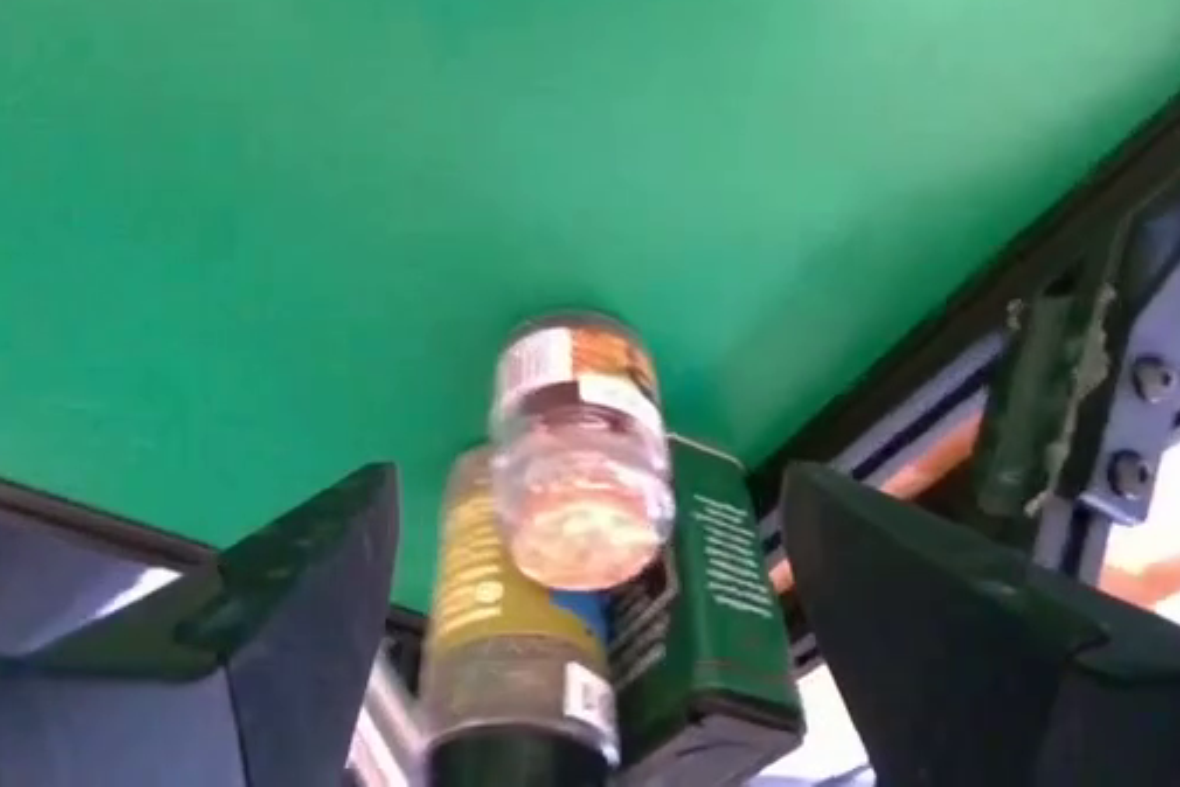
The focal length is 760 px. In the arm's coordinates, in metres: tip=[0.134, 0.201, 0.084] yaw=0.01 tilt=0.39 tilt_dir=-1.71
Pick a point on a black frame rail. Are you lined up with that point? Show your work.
Black frame rail: pixel (928, 349)
Spot straight below the gripper: (603, 192)
Offset right in the image ≈ 0.084 m
Offset up in the image ≈ -0.038 m
Image right, in the arm's axes = (cos(yaw), sin(yaw)) = (cos(0.01), sin(0.01)) = (1.000, 0.010)
Image up, in the arm's axes = (-sin(yaw), cos(yaw)) = (-0.010, 1.000)
Move = offset right × image right + offset up × image up = 0.084 × (1.000, 0.010) + (-0.038) × (-0.010, 1.000) = (0.084, -0.037) m
Goal = tip + move = (0.134, 0.201) + (0.084, -0.037) = (0.218, 0.164) m
Distance to move = √(0.084² + (-0.037)²) = 0.092 m
Lined up (within 0.02 m)? 0.092 ≥ 0.02, so no
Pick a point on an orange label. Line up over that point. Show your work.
Orange label: pixel (615, 358)
Spot straight below the gripper: (603, 192)
Offset right in the image ≈ 0.005 m
Offset up in the image ≈ -0.033 m
Image right, in the arm's axes = (cos(yaw), sin(yaw)) = (cos(0.01), sin(0.01)) = (1.000, 0.010)
Image up, in the arm's axes = (-sin(yaw), cos(yaw)) = (-0.010, 1.000)
Move = offset right × image right + offset up × image up = 0.005 × (1.000, 0.010) + (-0.033) × (-0.010, 1.000) = (0.005, -0.033) m
Goal = tip + move = (0.134, 0.201) + (0.005, -0.033) = (0.139, 0.168) m
Distance to move = √(0.005² + (-0.033)²) = 0.033 m
Lined up already (within 0.02 m)? 0.033 ≥ 0.02, so no
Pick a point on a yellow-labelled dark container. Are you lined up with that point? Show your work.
Yellow-labelled dark container: pixel (487, 613)
Spot straight below the gripper: (603, 192)
Offset right in the image ≈ -0.023 m
Offset up in the image ≈ -0.070 m
Image right, in the arm's axes = (cos(yaw), sin(yaw)) = (cos(0.01), sin(0.01)) = (1.000, 0.010)
Image up, in the arm's axes = (-sin(yaw), cos(yaw)) = (-0.010, 1.000)
Move = offset right × image right + offset up × image up = -0.023 × (1.000, 0.010) + (-0.070) × (-0.010, 1.000) = (-0.022, -0.070) m
Goal = tip + move = (0.134, 0.201) + (-0.022, -0.070) = (0.112, 0.131) m
Distance to move = √((-0.022)² + (-0.070)²) = 0.073 m
Lined up (within 0.02 m)? 0.073 ≥ 0.02, so no
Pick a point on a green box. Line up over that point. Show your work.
Green box: pixel (727, 589)
Spot straight below the gripper: (603, 192)
Offset right in the image ≈ 0.032 m
Offset up in the image ≈ -0.070 m
Image right, in the arm's axes = (cos(yaw), sin(yaw)) = (cos(0.01), sin(0.01)) = (1.000, 0.010)
Image up, in the arm's axes = (-sin(yaw), cos(yaw)) = (-0.010, 1.000)
Move = offset right × image right + offset up × image up = 0.032 × (1.000, 0.010) + (-0.070) × (-0.010, 1.000) = (0.033, -0.070) m
Goal = tip + move = (0.134, 0.201) + (0.033, -0.070) = (0.167, 0.131) m
Distance to move = √(0.033² + (-0.070)²) = 0.077 m
Lined up already (within 0.02 m)? 0.077 ≥ 0.02, so no
